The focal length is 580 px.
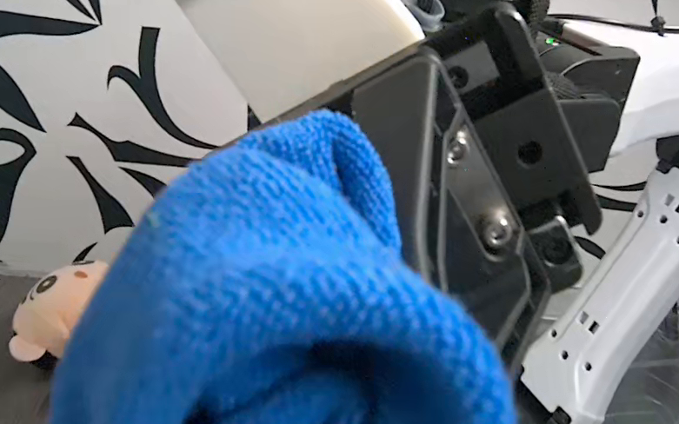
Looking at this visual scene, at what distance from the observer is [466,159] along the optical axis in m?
0.120

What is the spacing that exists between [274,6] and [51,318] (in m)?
0.561

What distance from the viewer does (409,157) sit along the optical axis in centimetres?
10.6

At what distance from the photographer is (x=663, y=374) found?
691 millimetres

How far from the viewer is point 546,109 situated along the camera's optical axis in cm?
14.7

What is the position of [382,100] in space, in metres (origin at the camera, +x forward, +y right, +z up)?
(0.118, 0.009, 0.022)

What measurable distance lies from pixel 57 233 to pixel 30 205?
47mm

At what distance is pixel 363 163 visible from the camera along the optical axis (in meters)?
0.077

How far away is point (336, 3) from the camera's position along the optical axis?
13.5 cm

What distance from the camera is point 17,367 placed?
2.135 ft

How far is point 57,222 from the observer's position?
0.795 metres

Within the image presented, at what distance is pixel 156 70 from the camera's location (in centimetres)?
68.4

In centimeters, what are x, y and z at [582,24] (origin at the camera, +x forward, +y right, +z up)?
(31.9, 14.1, 10.2)

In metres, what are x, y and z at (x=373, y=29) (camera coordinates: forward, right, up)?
(0.138, 0.009, 0.042)
